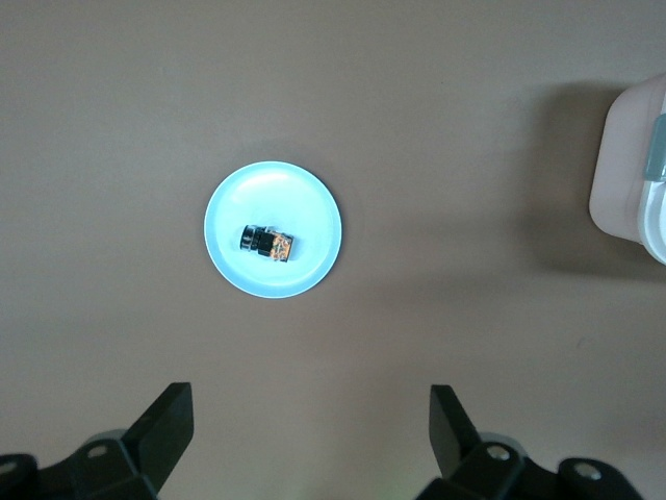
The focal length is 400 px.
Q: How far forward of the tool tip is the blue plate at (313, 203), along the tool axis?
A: About 15.7 in, forward only.
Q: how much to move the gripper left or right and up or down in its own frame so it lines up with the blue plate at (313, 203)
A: Move the gripper 0.8 in left and 3.8 in up.
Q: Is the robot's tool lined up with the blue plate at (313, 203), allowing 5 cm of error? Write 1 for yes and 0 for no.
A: 0
